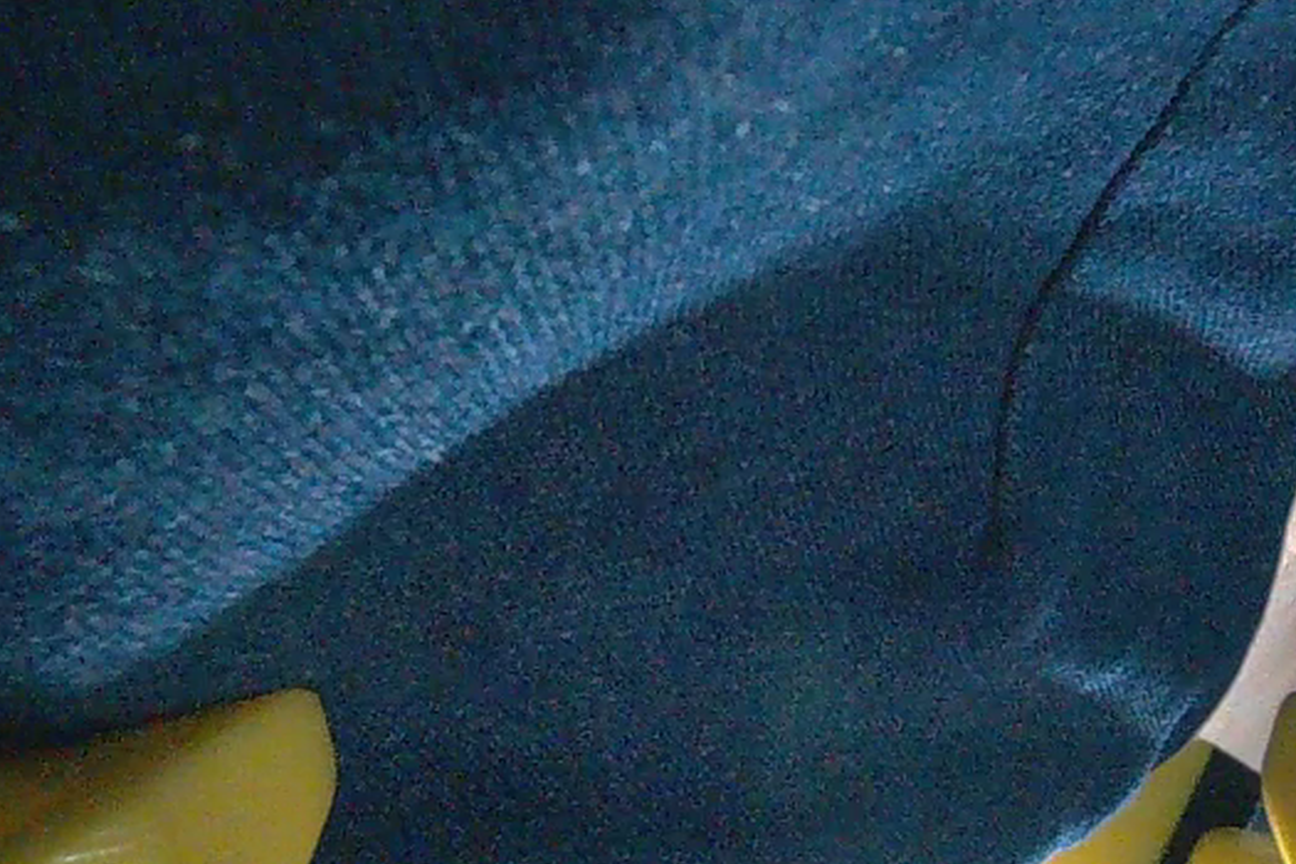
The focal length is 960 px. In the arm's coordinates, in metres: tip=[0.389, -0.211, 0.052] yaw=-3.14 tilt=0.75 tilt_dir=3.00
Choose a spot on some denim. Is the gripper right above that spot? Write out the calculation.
Denim: pixel (702, 327)
Spot straight below the gripper: (590, 553)
Gap right in the picture ≈ 0.021 m
Gap up in the picture ≈ 0.022 m
Picture right, in the arm's axes = (cos(yaw), sin(yaw)) = (cos(-3.14), sin(-3.14)) = (-1.000, -0.002)
Picture up, in the arm's axes = (-sin(yaw), cos(yaw)) = (0.002, -1.000)
Move = gap right × picture right + gap up × picture up = 0.021 × (-1.000, -0.002) + 0.022 × (0.002, -1.000) = (-0.021, -0.022) m
Target = tip + move = (0.389, -0.211) + (-0.021, -0.022) = (0.368, -0.233) m
Distance to move = √((-0.021)² + (-0.022)²) = 0.030 m
Lined up (within 0.02 m)? 0.030 ≥ 0.02, so no
